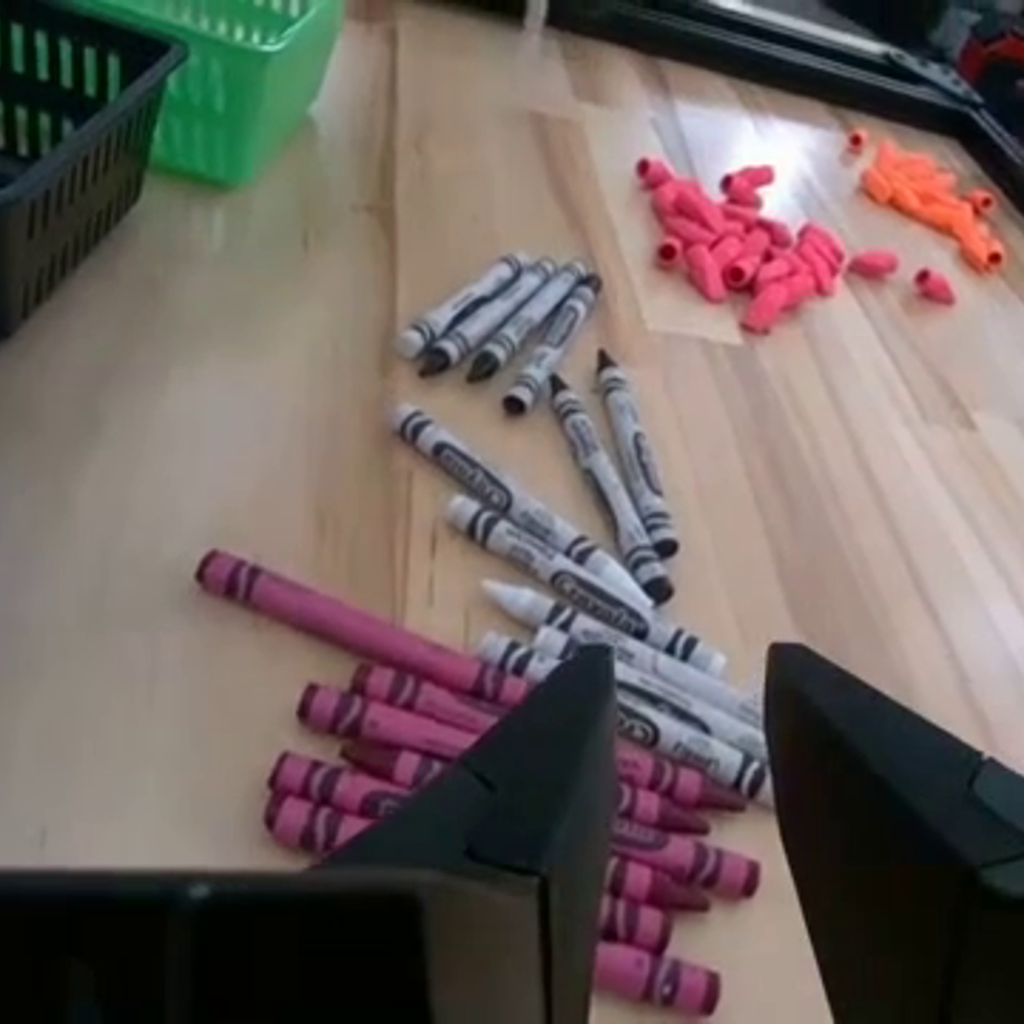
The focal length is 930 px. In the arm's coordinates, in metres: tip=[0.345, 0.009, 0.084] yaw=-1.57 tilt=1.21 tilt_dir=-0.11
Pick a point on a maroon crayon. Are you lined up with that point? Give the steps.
Maroon crayon: pixel (689, 857)
Where the gripper would land if lowered straight down: (515, 982)
Gap right in the picture ≈ 0.033 m
Gap up in the picture ≈ 0.027 m
Picture right, in the arm's axes = (cos(yaw), sin(yaw)) = (cos(-1.57), sin(-1.57)) = (0.001, -1.000)
Picture up, in the arm's axes = (-sin(yaw), cos(yaw)) = (1.000, 0.001)
Move = gap right × picture right + gap up × picture up = 0.033 × (0.001, -1.000) + 0.027 × (1.000, 0.001) = (0.027, -0.033) m
New position = tip + move = (0.345, 0.009) + (0.027, -0.033) = (0.372, -0.024) m
Length of the move = √(0.027² + (-0.033)²) = 0.043 m
Lined up (within 0.02 m)? 0.043 ≥ 0.02, so no
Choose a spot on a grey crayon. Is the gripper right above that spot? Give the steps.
Grey crayon: pixel (570, 317)
Where the gripper would land if lowered straight down: (515, 982)
Gap right in the picture ≈ -0.002 m
Gap up in the picture ≈ 0.217 m
Picture right, in the arm's axes = (cos(yaw), sin(yaw)) = (cos(-1.57), sin(-1.57)) = (0.001, -1.000)
Picture up, in the arm's axes = (-sin(yaw), cos(yaw)) = (1.000, 0.001)
Move = gap right × picture right + gap up × picture up = -0.002 × (0.001, -1.000) + 0.217 × (1.000, 0.001) = (0.217, 0.002) m
New position = tip + move = (0.345, 0.009) + (0.217, 0.002) = (0.562, 0.011) m
Length of the move = √(0.217² + 0.002²) = 0.217 m
Lined up (within 0.02 m)? 0.217 ≥ 0.02, so no
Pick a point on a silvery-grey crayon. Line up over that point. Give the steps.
Silvery-grey crayon: pixel (612, 382)
Where the gripper would land if lowered straight down: (515, 982)
Gap right in the picture ≈ 0.014 m
Gap up in the picture ≈ 0.185 m
Picture right, in the arm's axes = (cos(yaw), sin(yaw)) = (cos(-1.57), sin(-1.57)) = (0.001, -1.000)
Picture up, in the arm's axes = (-sin(yaw), cos(yaw)) = (1.000, 0.001)
Move = gap right × picture right + gap up × picture up = 0.014 × (0.001, -1.000) + 0.185 × (1.000, 0.001) = (0.185, -0.014) m
New position = tip + move = (0.345, 0.009) + (0.185, -0.014) = (0.530, -0.005) m
Length of the move = √(0.185² + (-0.014)²) = 0.186 m
Lined up to begin with (within 0.02 m)? 0.186 ≥ 0.02, so no
